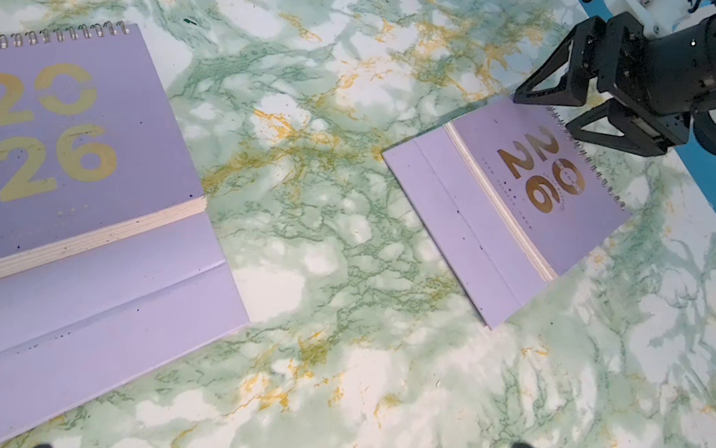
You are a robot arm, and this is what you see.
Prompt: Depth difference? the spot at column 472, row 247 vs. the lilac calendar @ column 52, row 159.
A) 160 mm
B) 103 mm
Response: A

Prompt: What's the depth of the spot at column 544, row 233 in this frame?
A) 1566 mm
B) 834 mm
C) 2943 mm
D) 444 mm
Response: D

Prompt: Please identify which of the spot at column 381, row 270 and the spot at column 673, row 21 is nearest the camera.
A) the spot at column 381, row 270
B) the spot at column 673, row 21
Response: A

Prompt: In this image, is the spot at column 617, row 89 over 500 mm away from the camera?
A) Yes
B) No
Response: B

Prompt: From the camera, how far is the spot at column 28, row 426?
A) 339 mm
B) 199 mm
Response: B

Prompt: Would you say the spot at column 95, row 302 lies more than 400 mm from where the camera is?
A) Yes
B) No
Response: B

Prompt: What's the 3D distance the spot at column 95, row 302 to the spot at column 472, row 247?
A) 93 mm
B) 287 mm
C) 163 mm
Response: B

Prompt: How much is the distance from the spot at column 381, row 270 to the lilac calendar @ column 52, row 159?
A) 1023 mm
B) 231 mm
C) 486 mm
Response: B

